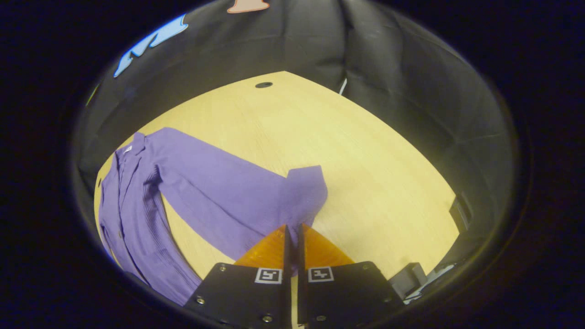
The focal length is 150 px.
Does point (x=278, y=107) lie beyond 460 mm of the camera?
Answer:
nope
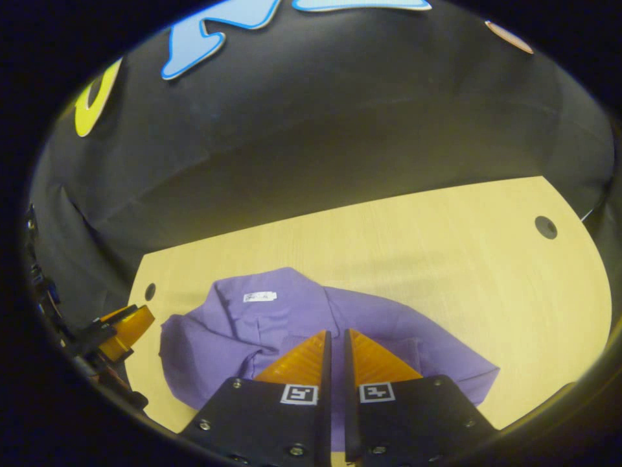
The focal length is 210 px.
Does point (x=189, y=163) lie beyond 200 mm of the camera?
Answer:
yep
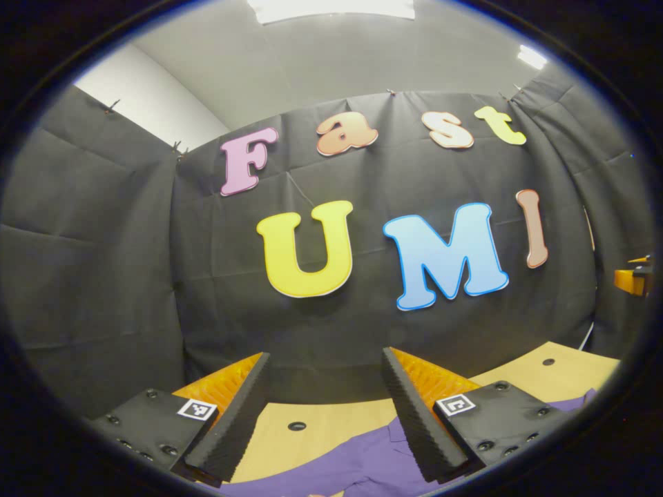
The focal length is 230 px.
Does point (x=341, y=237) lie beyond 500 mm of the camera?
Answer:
yep
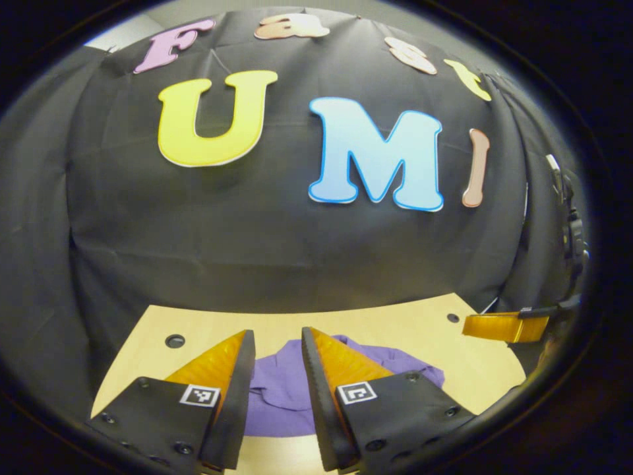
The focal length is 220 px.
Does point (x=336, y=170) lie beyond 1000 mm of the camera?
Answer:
nope
